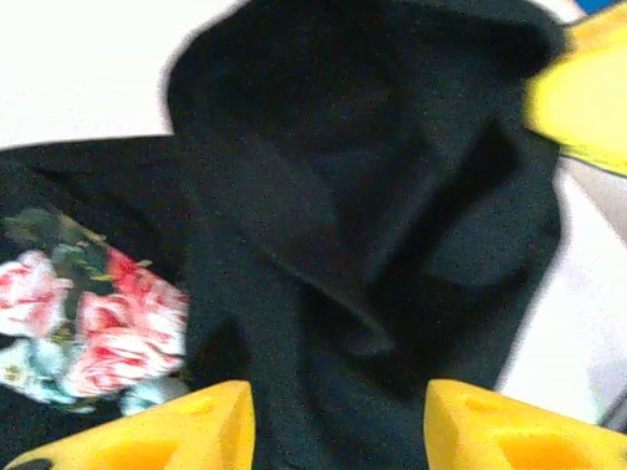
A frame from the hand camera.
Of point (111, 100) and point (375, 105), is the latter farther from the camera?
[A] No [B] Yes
[A]

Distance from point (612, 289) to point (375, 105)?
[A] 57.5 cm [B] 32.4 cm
[A]

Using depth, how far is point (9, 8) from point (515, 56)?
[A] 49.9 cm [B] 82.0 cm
[A]

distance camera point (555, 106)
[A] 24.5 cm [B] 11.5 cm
[B]

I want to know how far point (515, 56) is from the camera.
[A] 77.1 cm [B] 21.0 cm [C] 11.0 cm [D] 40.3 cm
[C]

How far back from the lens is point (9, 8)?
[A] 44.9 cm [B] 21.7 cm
[A]

